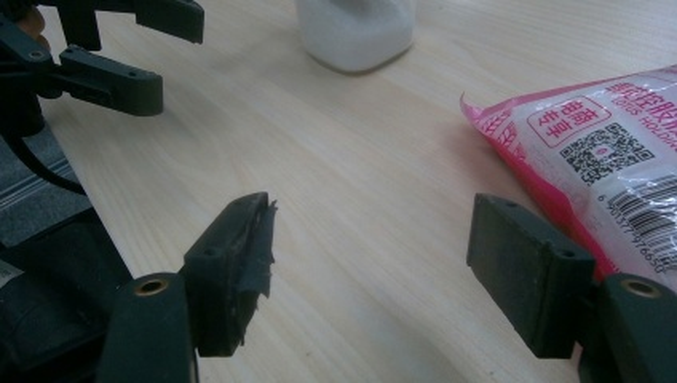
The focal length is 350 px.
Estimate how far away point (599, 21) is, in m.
0.262
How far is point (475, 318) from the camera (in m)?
0.139
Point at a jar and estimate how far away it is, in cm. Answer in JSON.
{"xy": [356, 32], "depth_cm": 22.5}
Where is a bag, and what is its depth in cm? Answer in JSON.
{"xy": [593, 152], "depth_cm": 12.6}
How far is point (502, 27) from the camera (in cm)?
27.0
